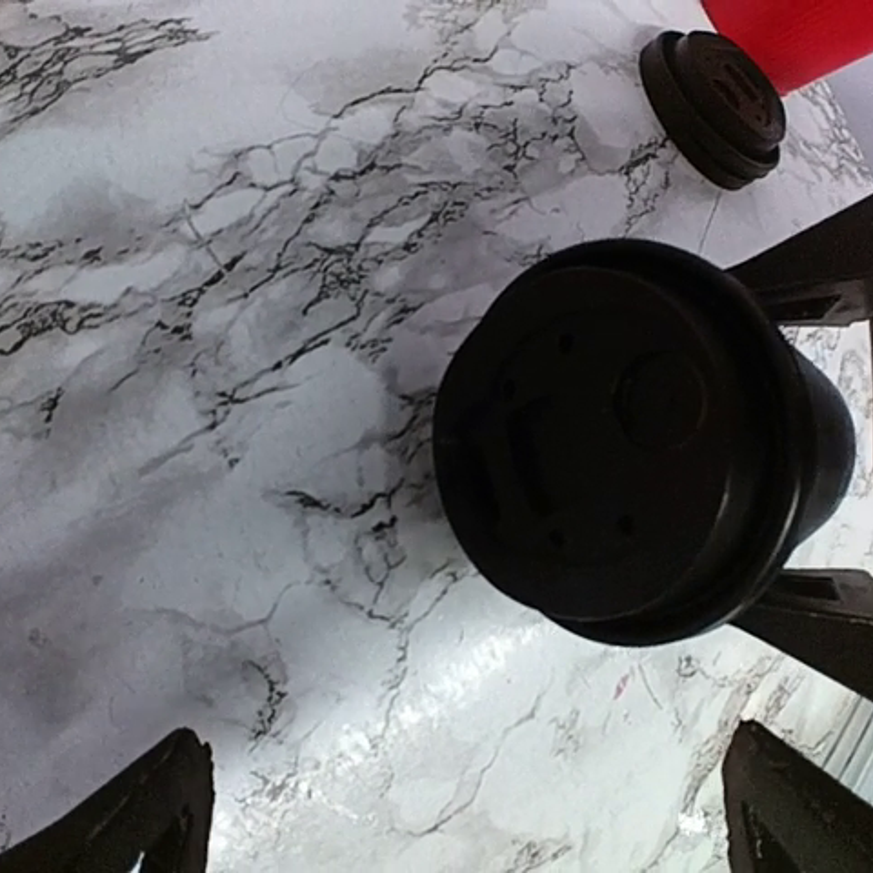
Q: If the goal is to get the loose lid at (x=715, y=106) nearer the photo's vertical midline, should I tap its right or left side?
A: Right
Q: In a nearest-first ordering of the loose lid at (x=715, y=106) and the takeout coffee at (x=641, y=464) by distance from the camera, would placing the takeout coffee at (x=641, y=464) first be wrong or correct?
A: Correct
